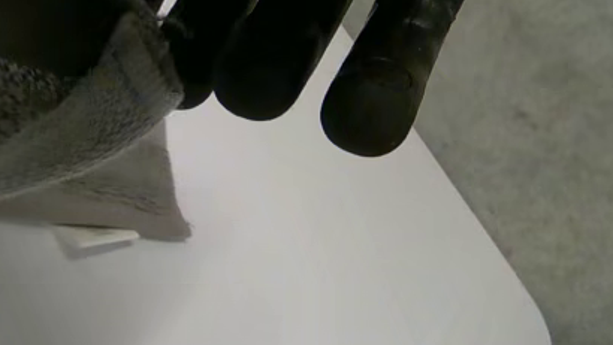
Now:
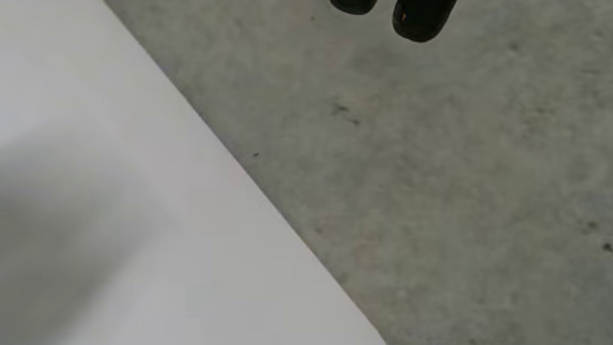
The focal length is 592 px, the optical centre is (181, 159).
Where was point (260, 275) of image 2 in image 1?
[437, 230]
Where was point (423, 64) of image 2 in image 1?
[602, 83]
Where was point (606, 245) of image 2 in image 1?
out of view
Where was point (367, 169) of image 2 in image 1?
[539, 165]
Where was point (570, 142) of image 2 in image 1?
out of view
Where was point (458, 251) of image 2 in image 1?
out of view
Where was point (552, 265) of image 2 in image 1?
out of view
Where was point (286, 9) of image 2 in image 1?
[484, 32]
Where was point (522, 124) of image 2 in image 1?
out of view
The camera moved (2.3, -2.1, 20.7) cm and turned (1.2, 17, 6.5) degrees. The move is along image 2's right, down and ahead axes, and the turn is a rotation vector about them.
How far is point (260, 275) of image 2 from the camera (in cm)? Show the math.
In image 1: (437, 230)
Lens distortion: small
With the camera's turn undone = (437, 230) rotated by (-1.2, -17, -6.5) degrees = (254, 219)
Disparity in y = 219 - 275 = -56 px
Pixels from centre = 219 - 159 = 60 px
Depth = (focal length * move down - pixels from centre * move ahead) / disparity = (592 * (-2.1) - 60 * 20.7) / (-56) = (-1243.2 - 1242) / (-56) = -2485.2 / (-56) = 44.4 cm
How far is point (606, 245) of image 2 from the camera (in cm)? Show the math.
In image 1: out of view, so can't triangulate
Depth by eye ≈ 49.9 cm
